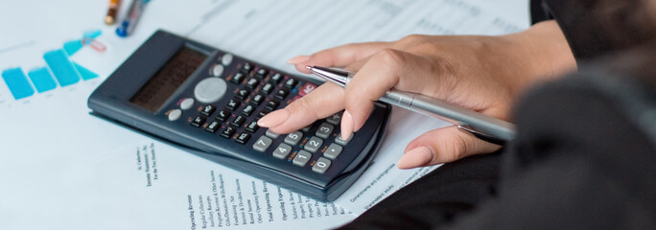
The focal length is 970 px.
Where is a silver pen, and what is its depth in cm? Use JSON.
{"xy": [433, 109], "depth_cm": 48.3}
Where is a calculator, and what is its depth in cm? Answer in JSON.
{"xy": [232, 111], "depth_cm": 52.1}
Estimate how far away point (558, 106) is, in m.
0.30
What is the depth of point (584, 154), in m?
0.30
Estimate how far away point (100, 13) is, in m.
0.61
